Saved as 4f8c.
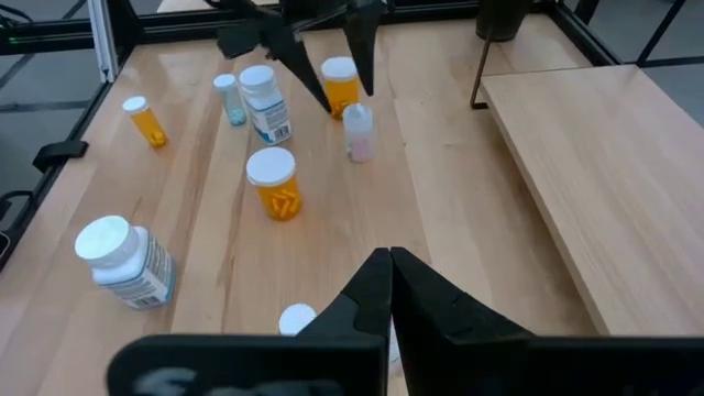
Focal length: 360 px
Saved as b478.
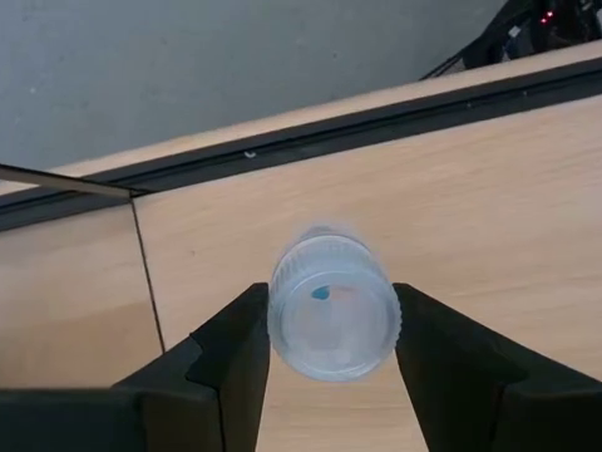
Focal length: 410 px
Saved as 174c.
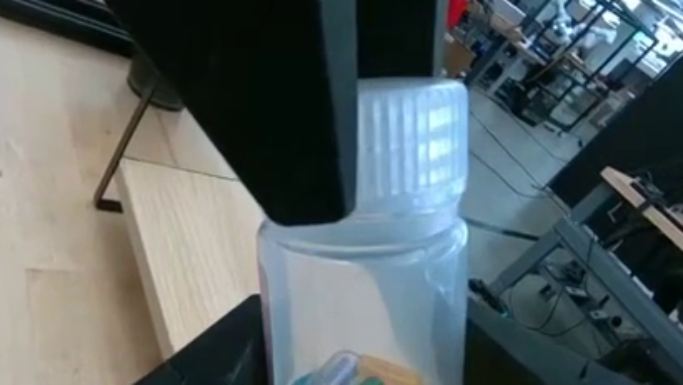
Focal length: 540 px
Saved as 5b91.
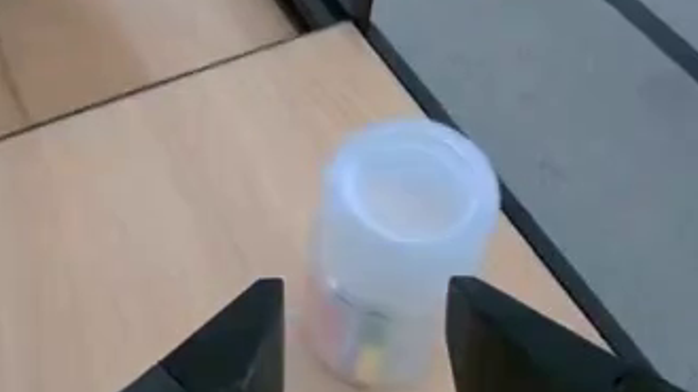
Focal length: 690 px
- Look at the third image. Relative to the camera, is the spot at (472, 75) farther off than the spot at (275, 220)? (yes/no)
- Yes
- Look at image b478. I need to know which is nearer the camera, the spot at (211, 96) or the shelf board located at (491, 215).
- The shelf board located at (491, 215)
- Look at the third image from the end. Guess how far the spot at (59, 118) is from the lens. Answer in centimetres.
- ~108.7 centimetres
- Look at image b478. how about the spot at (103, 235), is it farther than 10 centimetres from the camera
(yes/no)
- Yes
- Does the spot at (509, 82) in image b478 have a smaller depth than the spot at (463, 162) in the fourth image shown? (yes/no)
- No
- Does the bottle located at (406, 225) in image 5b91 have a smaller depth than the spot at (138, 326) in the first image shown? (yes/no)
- Yes
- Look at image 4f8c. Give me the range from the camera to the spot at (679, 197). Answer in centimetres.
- ~31.1 centimetres
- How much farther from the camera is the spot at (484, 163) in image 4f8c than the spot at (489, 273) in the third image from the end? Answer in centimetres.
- 21.6 centimetres
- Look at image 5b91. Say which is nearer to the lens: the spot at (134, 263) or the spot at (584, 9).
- The spot at (134, 263)
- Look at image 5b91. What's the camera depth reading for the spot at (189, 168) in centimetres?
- ~19.0 centimetres
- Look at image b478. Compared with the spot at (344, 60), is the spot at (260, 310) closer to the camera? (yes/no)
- Yes
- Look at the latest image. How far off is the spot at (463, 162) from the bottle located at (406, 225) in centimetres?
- ~1.7 centimetres
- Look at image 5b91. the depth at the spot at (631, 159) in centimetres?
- ~134.2 centimetres
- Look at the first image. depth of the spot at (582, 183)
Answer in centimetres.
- ~32.6 centimetres
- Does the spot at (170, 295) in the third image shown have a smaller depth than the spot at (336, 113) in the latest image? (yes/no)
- No
